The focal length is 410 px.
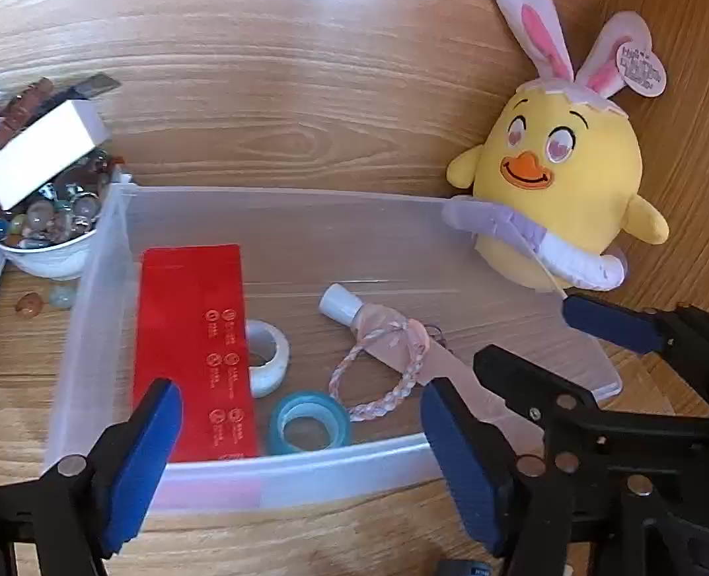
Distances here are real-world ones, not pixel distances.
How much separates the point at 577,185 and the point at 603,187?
2.2cm

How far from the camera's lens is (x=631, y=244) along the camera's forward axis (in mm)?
320

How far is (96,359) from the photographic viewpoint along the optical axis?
0.453 feet

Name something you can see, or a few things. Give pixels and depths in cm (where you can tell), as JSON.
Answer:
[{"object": "white box", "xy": [45, 150], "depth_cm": 16.8}, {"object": "clear rectangular plastic bin", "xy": [290, 481]}]

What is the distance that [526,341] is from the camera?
0.294 metres

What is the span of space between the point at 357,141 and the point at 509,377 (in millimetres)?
251

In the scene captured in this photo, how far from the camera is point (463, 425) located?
92mm

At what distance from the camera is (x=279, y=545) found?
15.6 centimetres

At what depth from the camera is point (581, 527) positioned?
64 millimetres

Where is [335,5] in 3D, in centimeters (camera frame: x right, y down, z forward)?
(-0.7, -20.2, 24.0)

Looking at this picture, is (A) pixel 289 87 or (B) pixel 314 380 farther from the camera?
(A) pixel 289 87

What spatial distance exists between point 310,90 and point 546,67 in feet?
0.691

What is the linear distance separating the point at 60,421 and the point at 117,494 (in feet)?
0.182

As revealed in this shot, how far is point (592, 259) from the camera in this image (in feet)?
0.839

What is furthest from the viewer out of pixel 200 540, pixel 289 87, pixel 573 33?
pixel 573 33

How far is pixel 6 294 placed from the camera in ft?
0.660

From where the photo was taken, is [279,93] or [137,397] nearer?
[137,397]

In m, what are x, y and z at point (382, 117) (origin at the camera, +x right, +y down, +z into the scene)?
(0.026, -0.143, 0.320)
